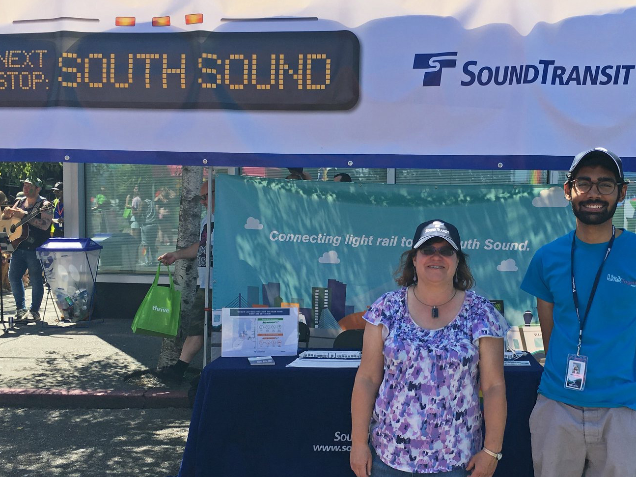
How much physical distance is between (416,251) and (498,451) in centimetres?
86

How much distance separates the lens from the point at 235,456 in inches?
156

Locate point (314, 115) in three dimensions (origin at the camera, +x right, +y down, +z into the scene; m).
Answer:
(-0.02, -0.70, 3.95)

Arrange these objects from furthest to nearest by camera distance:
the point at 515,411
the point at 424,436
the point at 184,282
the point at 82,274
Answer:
the point at 82,274
the point at 184,282
the point at 515,411
the point at 424,436

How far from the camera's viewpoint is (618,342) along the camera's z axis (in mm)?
2847

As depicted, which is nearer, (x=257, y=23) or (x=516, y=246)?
(x=257, y=23)

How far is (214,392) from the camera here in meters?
3.91

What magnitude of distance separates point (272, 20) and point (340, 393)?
2123 millimetres

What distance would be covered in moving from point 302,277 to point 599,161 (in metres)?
2.86

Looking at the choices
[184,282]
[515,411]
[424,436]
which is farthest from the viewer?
[184,282]

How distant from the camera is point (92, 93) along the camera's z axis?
4.06 meters

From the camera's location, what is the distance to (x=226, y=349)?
4258 millimetres

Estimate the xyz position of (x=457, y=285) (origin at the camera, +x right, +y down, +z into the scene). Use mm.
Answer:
(592, 200, 2954)

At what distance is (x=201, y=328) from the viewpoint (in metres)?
6.57

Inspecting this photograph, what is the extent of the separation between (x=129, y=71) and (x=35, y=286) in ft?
21.4

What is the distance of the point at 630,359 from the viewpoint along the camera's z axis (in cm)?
288

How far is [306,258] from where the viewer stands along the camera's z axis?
5.41 metres

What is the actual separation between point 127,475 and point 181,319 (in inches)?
81.9

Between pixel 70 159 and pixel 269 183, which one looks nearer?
pixel 70 159

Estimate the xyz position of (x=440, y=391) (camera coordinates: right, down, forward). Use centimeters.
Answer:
(47, 59, 268)

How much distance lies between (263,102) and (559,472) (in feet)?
7.96

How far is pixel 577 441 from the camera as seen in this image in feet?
9.52
